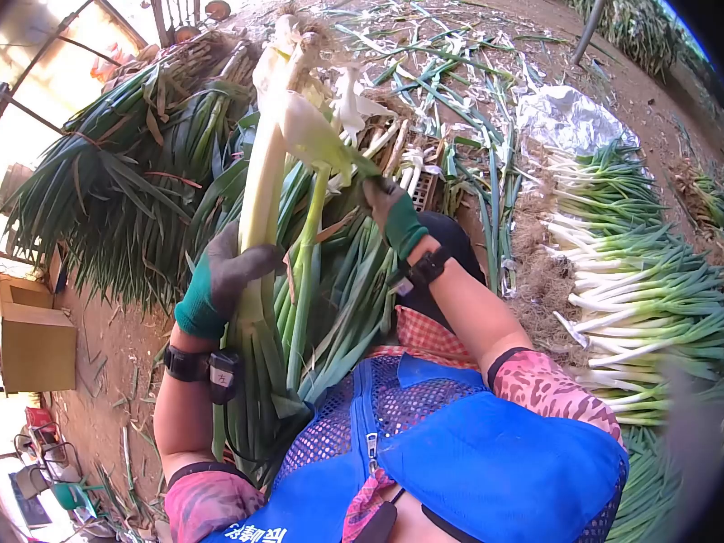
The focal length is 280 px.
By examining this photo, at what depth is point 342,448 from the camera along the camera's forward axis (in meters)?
0.223

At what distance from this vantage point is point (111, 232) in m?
0.545

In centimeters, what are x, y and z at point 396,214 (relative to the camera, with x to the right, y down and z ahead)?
(5.1, -8.4, 40.4)

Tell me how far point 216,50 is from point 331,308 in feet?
3.319

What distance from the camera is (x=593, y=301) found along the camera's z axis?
556 millimetres

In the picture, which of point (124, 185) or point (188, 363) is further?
point (124, 185)

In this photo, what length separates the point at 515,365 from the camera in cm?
26.3

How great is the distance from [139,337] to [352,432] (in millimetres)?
1370

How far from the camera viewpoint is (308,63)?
24.2cm

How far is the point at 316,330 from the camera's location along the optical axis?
0.493 m

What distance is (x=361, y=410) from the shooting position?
0.256 meters

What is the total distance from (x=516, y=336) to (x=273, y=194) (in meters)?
0.348

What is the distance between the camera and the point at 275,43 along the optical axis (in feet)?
0.803

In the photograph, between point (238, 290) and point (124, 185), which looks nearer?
point (238, 290)

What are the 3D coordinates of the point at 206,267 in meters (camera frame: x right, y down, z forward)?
(-0.159, -0.005, 0.253)

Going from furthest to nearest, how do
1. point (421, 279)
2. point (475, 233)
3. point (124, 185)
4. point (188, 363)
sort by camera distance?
point (475, 233) → point (124, 185) → point (421, 279) → point (188, 363)

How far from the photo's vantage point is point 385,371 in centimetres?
35.6

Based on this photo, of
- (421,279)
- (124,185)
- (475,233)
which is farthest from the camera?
(475,233)

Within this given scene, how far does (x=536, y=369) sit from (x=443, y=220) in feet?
1.161

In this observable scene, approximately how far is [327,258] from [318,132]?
35.6 centimetres

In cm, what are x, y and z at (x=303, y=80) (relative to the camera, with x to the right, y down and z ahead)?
(-5.9, -20.9, 24.7)

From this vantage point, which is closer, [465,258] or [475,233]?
[465,258]

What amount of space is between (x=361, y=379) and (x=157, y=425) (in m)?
0.280
